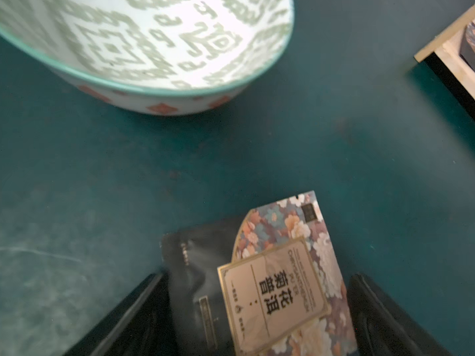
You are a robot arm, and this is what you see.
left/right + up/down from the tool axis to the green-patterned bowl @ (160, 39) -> 0.057 m left, 0.090 m up.
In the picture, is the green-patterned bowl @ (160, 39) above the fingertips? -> Yes.
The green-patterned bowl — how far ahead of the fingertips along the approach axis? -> About 0.089 m.
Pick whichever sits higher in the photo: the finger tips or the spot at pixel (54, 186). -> The spot at pixel (54, 186).
